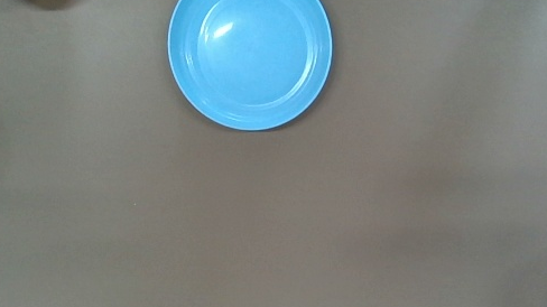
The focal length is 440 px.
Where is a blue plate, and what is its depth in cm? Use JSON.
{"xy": [249, 34], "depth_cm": 54.0}
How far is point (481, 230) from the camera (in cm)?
59.9
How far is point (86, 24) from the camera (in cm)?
54.2
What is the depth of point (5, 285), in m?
0.628
